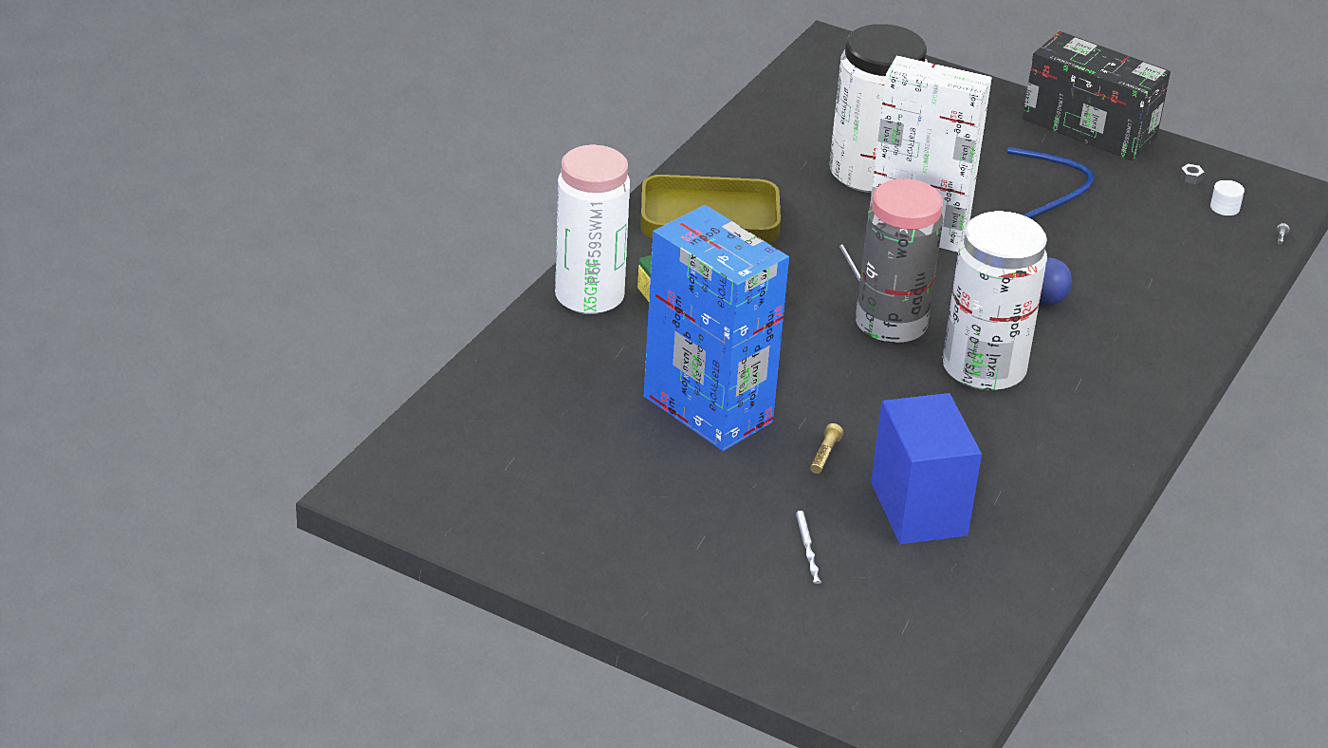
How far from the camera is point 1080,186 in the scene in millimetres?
2366

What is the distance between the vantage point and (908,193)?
6.886ft

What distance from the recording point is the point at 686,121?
414.6cm

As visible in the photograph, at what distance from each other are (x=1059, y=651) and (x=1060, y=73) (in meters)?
0.742

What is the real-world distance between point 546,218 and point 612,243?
1780mm

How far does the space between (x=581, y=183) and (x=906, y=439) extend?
1.242ft

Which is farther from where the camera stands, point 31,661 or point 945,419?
point 31,661

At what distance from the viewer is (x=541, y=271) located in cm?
377.6

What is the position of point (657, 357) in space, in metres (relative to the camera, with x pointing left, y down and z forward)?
(0.005, -0.014, 2.042)

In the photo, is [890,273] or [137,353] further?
[137,353]

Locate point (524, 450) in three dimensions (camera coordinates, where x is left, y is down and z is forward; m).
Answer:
(0.116, 0.063, 2.017)

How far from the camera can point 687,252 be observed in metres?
1.954

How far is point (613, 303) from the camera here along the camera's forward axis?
2166 mm

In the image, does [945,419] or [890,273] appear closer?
[945,419]

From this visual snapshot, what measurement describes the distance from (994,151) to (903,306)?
13.99 inches

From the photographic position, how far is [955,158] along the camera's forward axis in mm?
2217

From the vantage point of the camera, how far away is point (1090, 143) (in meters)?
2.436

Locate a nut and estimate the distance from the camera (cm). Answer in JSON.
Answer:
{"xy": [1191, 174], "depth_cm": 238.5}
